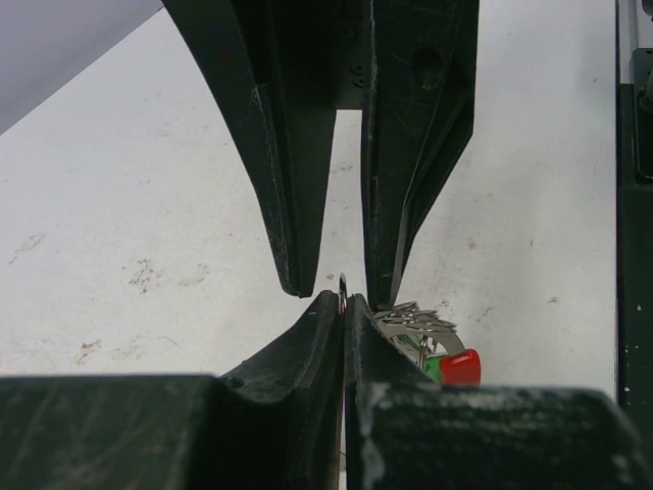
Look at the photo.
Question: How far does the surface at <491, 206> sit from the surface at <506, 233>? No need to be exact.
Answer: 29 millimeters

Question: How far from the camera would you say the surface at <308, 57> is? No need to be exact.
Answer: 141 millimeters

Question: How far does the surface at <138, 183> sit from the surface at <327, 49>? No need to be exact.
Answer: 372 millimeters

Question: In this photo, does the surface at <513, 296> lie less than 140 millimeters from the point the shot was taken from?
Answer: No

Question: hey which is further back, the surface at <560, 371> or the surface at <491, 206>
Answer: The surface at <491, 206>

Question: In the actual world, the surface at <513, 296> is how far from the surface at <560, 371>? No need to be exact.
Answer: 57 millimeters

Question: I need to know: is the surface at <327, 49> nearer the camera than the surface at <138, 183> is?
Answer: Yes

